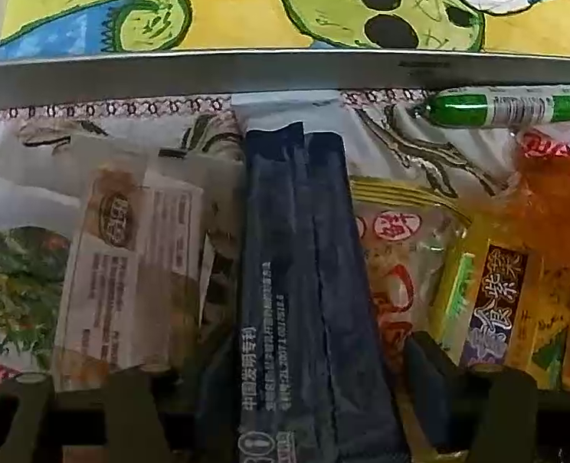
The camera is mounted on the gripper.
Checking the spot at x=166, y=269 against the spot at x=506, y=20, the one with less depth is the spot at x=166, y=269.
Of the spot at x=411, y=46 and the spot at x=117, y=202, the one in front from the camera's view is the spot at x=117, y=202.
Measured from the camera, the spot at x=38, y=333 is 6.5 inches away.
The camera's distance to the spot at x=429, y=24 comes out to 10.0 inches.
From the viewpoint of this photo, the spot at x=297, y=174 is 7.2 inches away.
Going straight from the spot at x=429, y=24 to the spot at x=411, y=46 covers 0.7 inches.
